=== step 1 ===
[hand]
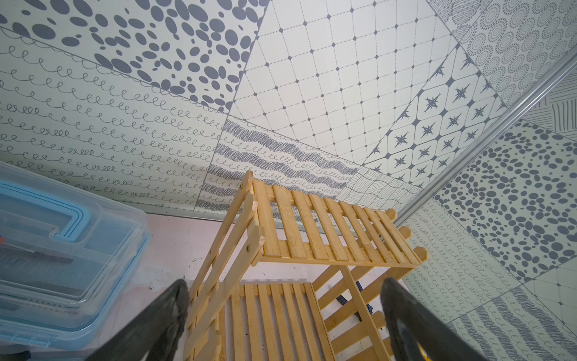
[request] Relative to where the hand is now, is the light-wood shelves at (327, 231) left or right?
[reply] Right.
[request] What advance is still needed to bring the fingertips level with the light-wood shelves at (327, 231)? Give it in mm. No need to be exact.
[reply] 136 mm.
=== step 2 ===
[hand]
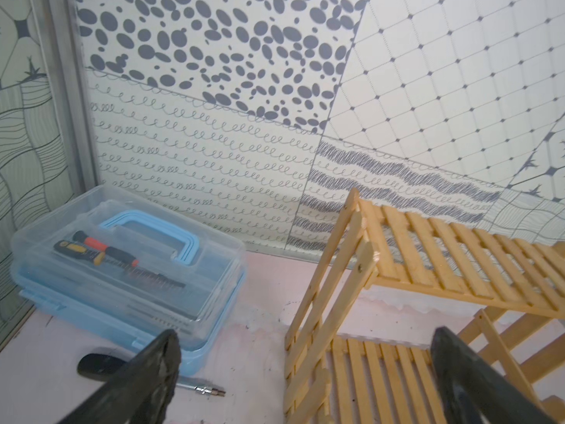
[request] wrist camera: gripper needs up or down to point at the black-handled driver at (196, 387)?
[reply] Down.
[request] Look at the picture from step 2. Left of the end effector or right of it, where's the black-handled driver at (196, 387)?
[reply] Left.
